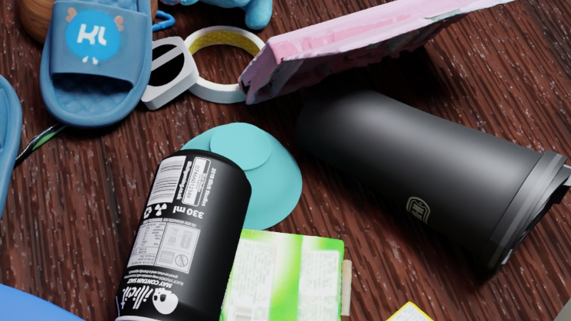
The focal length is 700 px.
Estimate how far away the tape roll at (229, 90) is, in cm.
71.5
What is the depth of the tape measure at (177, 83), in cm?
69.3
